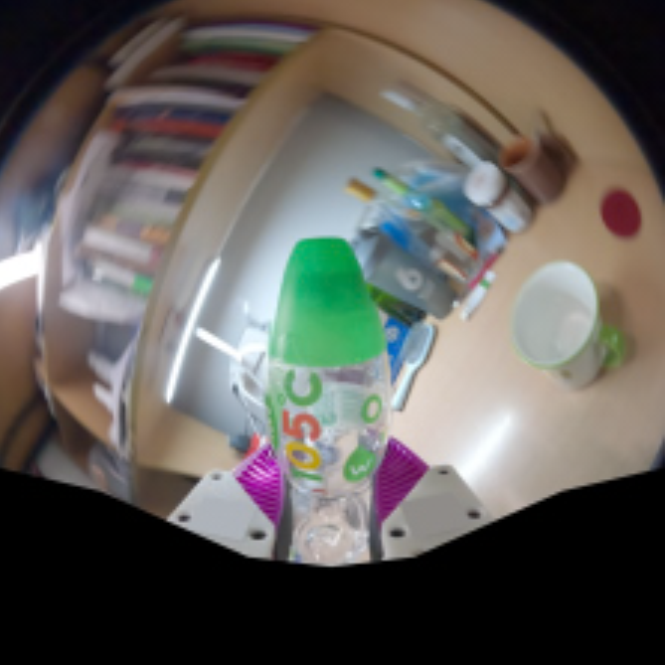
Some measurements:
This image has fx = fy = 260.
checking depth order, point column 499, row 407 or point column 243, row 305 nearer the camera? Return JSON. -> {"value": "point column 499, row 407"}
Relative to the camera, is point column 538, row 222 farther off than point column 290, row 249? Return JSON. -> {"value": false}
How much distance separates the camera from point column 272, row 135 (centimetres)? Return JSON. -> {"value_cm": 37.3}
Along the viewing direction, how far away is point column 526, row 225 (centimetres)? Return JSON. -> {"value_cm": 31.0}
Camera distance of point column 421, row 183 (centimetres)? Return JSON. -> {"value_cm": 41.9}
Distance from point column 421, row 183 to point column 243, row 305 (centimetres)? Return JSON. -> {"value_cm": 55.3}
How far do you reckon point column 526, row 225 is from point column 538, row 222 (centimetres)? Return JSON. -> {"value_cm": 2.5}
